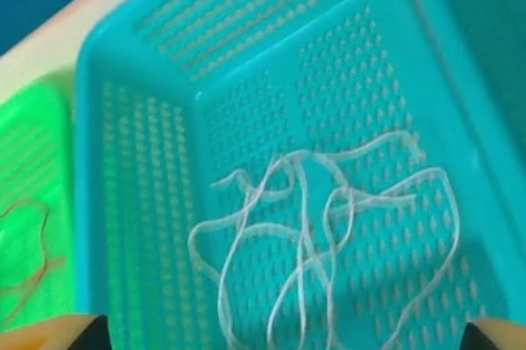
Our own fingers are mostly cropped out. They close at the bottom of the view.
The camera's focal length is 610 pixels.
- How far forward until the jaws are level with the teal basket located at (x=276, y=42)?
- 416 millimetres
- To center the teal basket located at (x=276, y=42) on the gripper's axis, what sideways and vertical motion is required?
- left by 5 millimetres; down by 92 millimetres
